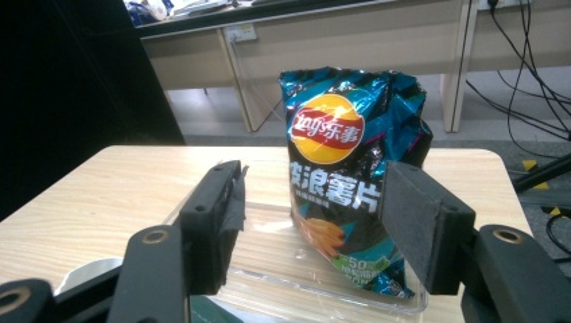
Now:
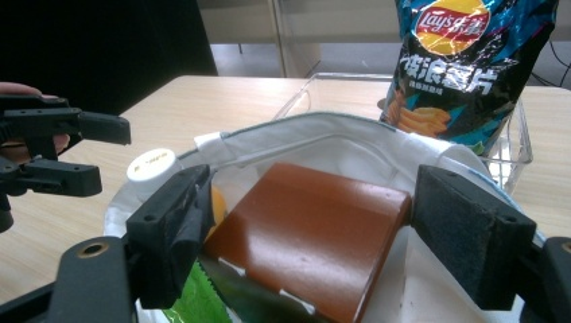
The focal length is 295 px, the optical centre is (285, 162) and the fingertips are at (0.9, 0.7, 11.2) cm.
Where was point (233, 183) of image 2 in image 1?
out of view
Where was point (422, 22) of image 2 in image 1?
[297, 124]
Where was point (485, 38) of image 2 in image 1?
[363, 146]
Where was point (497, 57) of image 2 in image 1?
[378, 169]
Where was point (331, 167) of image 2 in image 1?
out of view
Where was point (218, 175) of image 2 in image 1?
out of view
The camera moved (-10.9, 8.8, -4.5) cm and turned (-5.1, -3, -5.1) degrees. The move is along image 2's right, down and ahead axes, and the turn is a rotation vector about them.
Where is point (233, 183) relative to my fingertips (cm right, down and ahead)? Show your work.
In image 1: out of view, so can't triangulate
Estimated depth ≈ 28.2 cm
Right of the camera = (x - centre x) · depth / focal length = (233 - 285) · 28.2 / 295 = -5.0 cm
Down from the camera = (y - centre y) · depth / focal length = (183 - 162) · 28.2 / 295 = 2.0 cm
From the fingertips = (right, down, depth) - fingertips = (-5.0, 2.0, 28.2) - (0.9, 0.7, 11.2) = (-5.9, 1.3, 17.0) cm
Would closing now pinch that exact spot? no
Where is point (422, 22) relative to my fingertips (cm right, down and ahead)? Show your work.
In image 1: (297, 124)
Lens distortion: small
With the camera's turn undone = (297, 124) rotated by (5.1, 3, 5.1) degrees = (317, 99)
Disparity in x = 317 - 422 = -105 px
Pixels from centre = 317 - 285 = 32 px
Depth = (focal length · move right - pixels from centre · move ahead) / disparity = (295 · (-10.9) - 32 · (-4.5)) / (-105) = (-3215.5 - (-144)) / (-105) = -3071.5 / (-105) = 29.3 cm
Right of the camera ≈ 13.8 cm
Down from the camera ≈ -14.1 cm
From the fingertips = (right, down, depth) - fingertips = (13.8, -14.1, 29.3) - (0.9, 0.7, 11.2) = (12.9, -14.8, 18.1) cm
Would closing now pinch that exact spot? no
